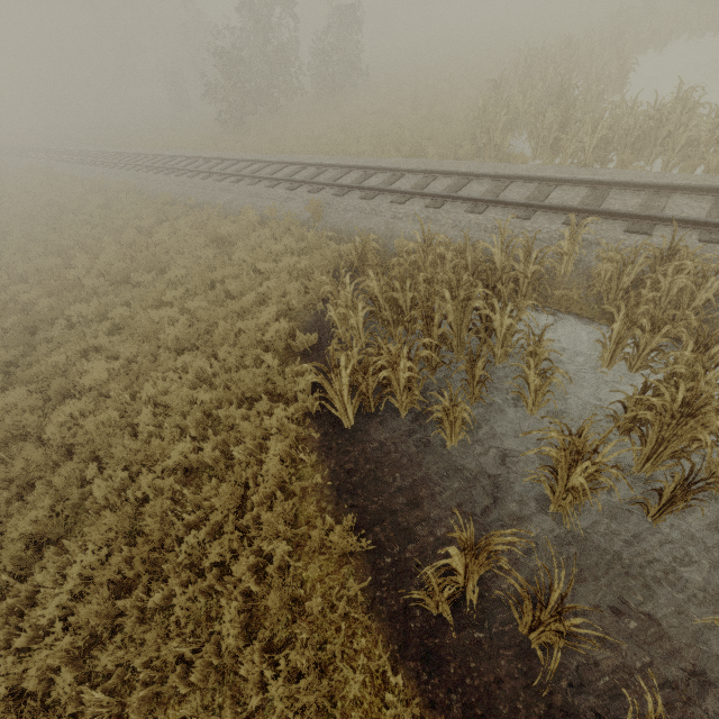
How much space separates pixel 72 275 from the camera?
1234 cm

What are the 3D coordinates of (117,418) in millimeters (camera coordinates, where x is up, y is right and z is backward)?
(-1113, -4569, -6785)

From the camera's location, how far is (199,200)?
15508mm

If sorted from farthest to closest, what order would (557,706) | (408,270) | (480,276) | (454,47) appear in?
1. (454,47)
2. (408,270)
3. (480,276)
4. (557,706)

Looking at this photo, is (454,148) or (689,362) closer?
(689,362)

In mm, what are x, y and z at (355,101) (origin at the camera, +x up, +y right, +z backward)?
(17078, -260, -23812)

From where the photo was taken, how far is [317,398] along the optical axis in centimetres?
680

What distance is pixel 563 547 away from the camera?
14.9 ft

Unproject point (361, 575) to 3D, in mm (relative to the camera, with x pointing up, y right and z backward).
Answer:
(-2829, 22, -4703)

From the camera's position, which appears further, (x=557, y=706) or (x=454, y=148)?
(x=454, y=148)

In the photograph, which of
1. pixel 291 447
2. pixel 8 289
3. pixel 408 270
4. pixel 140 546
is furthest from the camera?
pixel 8 289

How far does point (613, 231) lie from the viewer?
25.3 ft

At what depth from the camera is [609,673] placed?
12.1 ft

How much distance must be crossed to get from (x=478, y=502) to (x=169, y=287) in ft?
33.6

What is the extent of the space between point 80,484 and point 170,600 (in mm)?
3062

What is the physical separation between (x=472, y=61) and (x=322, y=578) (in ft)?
103

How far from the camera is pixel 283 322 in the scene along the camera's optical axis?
780 centimetres

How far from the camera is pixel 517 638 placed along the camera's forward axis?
13.1ft

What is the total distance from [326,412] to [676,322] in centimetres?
565

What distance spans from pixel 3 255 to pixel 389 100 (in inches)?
855

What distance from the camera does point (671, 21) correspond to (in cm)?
1872

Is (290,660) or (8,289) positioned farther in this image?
(8,289)
